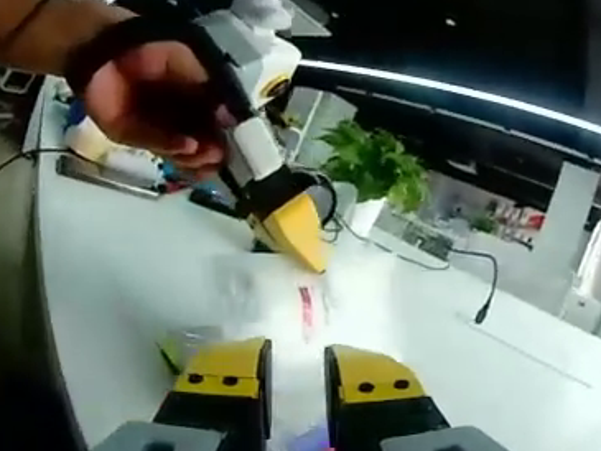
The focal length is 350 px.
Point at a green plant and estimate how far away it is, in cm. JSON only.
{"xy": [369, 160], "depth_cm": 96.8}
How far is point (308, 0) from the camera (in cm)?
367.2
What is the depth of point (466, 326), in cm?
48.3
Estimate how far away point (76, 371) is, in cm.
13.3
